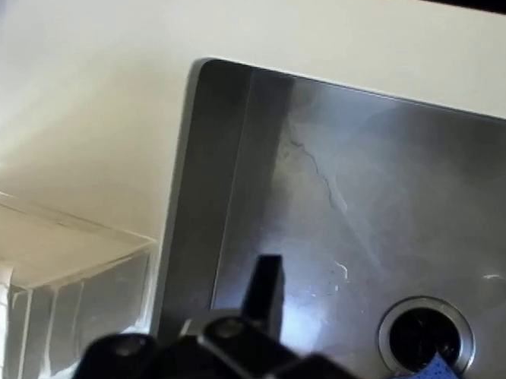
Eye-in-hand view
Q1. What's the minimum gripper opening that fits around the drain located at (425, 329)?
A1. Just about 11.5 centimeters.

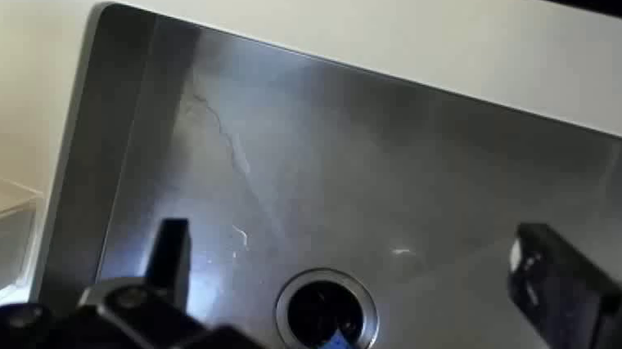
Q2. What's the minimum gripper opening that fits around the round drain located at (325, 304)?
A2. Just about 11.5 centimeters.

